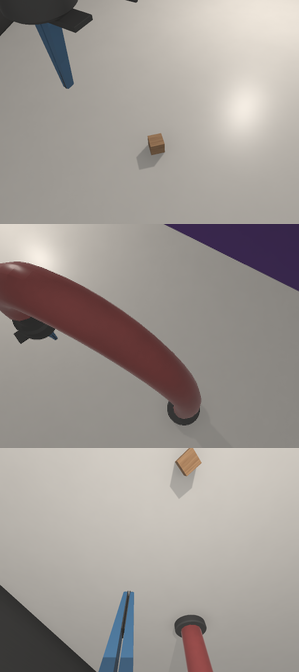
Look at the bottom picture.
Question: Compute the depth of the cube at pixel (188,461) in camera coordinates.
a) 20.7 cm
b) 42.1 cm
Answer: a

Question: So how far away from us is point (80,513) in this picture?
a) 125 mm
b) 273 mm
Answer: b

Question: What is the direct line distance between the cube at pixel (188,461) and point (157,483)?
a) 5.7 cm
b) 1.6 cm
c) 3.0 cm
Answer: a

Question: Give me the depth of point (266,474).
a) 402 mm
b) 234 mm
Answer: b

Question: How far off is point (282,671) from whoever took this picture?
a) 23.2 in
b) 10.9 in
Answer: a

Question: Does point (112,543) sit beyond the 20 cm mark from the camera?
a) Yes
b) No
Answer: a

